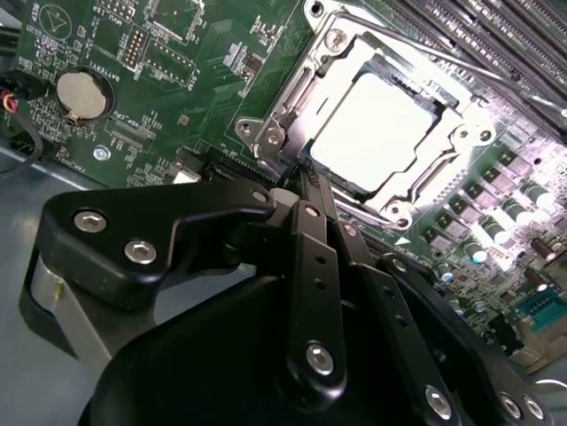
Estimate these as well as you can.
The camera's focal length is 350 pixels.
The 3D distance between the spot at (42, 143) and the spot at (297, 90) comes to 111 millimeters.
The spot at (405, 168) and the spot at (238, 74) are 86 millimeters apart.
From the lens, the spot at (238, 74) is about 148 millimeters away.
Measured from the camera, the spot at (405, 168) is 163 millimeters away.
Relative to the camera, the spot at (194, 185) sits at a depth of 102 millimeters.
How much farther the spot at (297, 90) is than the spot at (261, 339) from the camera: 74 millimeters.
The depth of the spot at (42, 143) is 149 millimeters.
